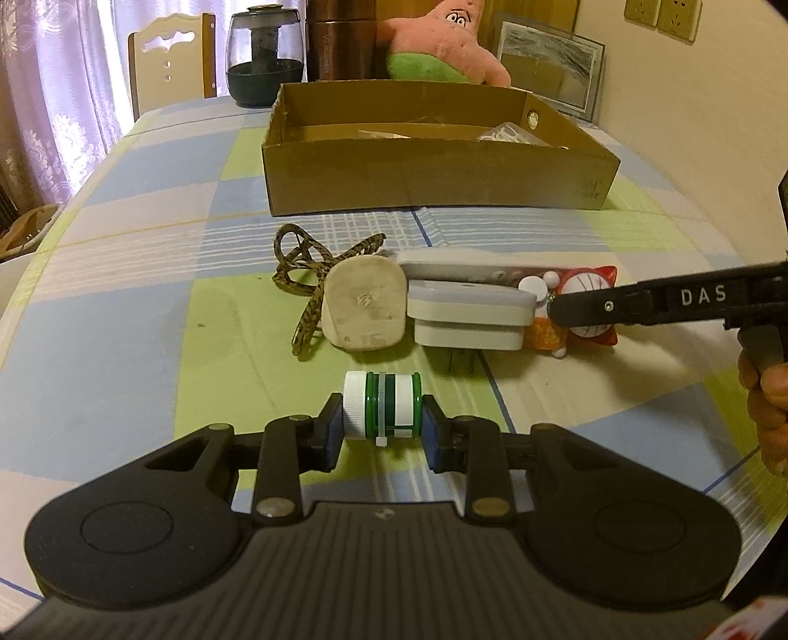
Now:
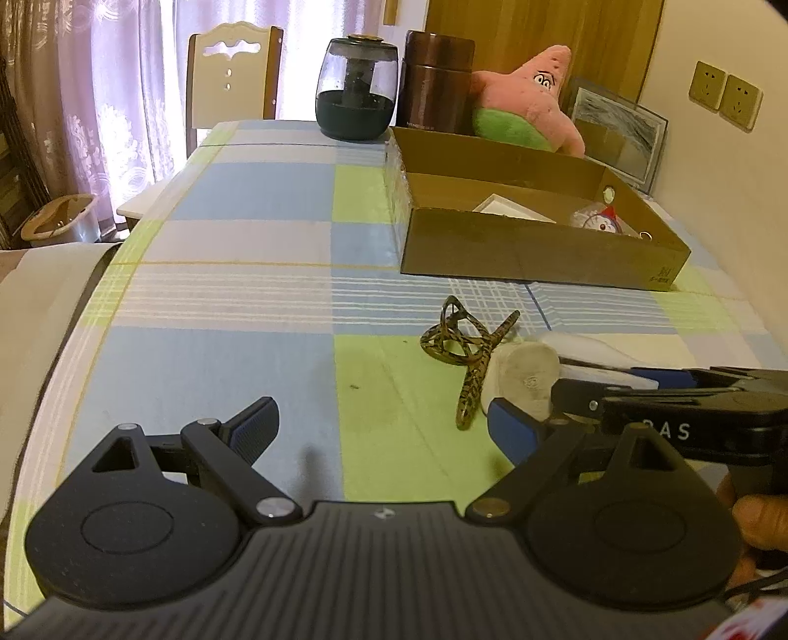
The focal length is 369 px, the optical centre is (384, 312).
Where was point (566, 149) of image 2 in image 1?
[488, 83]
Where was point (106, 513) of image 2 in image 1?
on the gripper
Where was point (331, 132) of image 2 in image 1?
[242, 101]
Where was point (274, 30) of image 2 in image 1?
[205, 16]
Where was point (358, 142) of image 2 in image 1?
[268, 106]
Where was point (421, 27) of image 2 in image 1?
out of view
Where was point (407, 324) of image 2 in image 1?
[266, 262]
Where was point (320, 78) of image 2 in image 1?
[230, 53]
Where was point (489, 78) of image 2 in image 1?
[400, 24]
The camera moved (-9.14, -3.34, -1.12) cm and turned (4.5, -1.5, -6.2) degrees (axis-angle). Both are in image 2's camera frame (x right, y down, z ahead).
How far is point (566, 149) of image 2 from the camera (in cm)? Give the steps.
Match in image 1: (488, 83)
Lens distortion: too large to triangulate
Depth ≈ 54.1 cm
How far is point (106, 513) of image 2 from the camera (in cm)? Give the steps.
Match in image 1: it moves with the camera, so can't triangulate
Depth ≈ 4.6 cm
